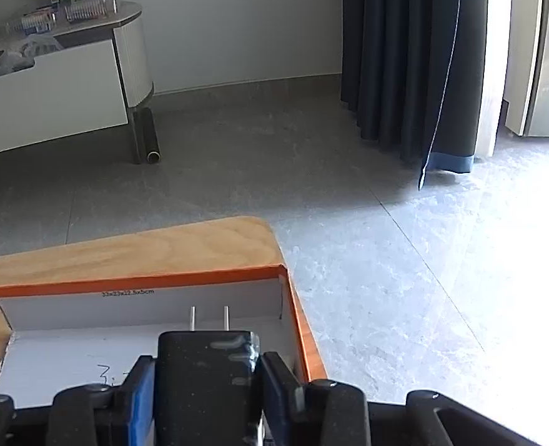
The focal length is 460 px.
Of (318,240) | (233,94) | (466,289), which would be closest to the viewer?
(466,289)

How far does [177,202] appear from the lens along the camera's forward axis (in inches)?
45.84

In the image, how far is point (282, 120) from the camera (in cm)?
153.5

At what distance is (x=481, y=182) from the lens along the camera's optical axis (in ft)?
4.04

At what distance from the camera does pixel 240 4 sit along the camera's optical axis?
4.797ft

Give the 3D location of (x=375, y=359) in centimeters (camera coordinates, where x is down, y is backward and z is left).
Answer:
(23.1, -76.7, -17.8)

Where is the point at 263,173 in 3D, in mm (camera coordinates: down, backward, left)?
(-135, -1267, 28)

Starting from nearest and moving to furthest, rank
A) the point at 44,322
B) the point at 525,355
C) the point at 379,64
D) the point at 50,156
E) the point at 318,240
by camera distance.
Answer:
the point at 44,322 < the point at 525,355 < the point at 318,240 < the point at 379,64 < the point at 50,156

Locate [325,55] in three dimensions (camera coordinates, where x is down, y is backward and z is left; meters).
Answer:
(-0.619, -1.652, -0.202)

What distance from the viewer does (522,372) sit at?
72.9 centimetres

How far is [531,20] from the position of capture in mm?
1214

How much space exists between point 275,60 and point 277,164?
0.53 meters

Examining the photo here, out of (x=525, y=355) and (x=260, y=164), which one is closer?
(x=525, y=355)

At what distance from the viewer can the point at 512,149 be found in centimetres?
139.8

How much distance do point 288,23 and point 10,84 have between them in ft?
3.18

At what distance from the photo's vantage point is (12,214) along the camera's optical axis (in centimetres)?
114.3

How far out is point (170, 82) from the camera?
1.57 meters

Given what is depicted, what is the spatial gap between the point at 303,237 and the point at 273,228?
76 mm

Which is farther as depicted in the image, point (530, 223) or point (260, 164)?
point (260, 164)

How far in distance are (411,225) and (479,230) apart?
17.4 cm

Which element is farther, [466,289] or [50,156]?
[50,156]

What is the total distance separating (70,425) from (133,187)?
3.996 ft

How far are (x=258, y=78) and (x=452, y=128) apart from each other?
2.568 ft
